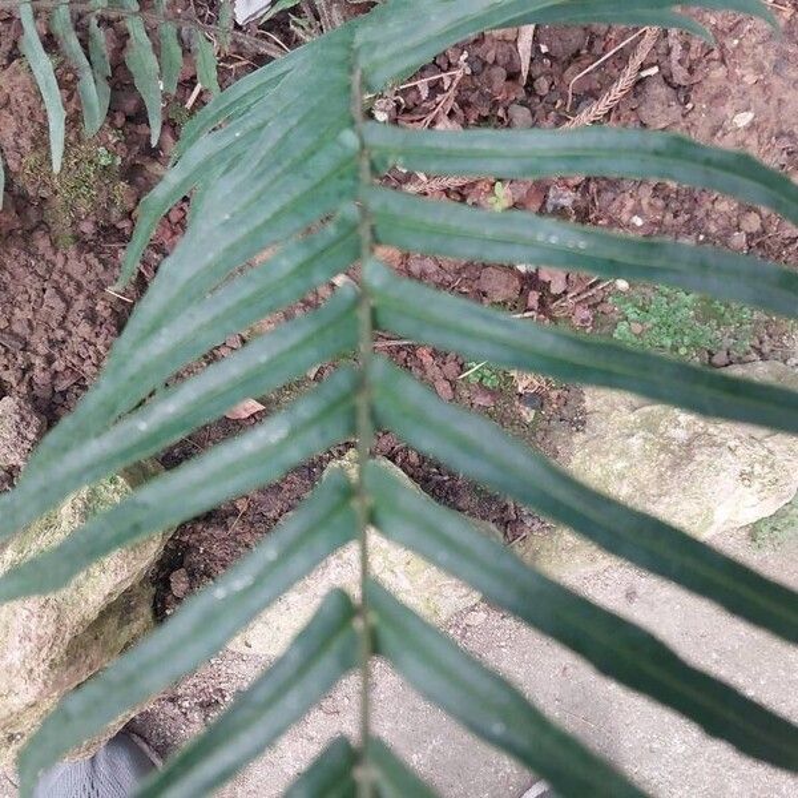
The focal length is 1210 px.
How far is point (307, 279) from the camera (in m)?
0.43
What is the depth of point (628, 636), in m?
0.40
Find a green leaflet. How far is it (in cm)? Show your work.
Pixel: (197, 625)
Endpoints: (19, 769), (349, 500)
Apparent span = sqrt((349 - 19)^2 + (769 - 500)^2) = 426 px
Actual span ≈ 14.0 cm
Depth = focal length * actual span / apparent span = 1210 * 14.0 / 426 = 39.8 cm
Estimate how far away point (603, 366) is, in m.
0.41
